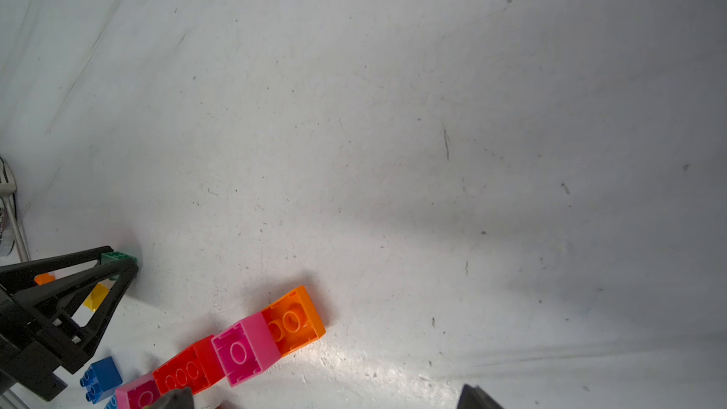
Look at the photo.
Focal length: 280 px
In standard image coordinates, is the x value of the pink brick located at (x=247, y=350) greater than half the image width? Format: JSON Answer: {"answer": "no"}
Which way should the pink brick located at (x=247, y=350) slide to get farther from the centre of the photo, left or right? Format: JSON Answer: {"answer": "left"}
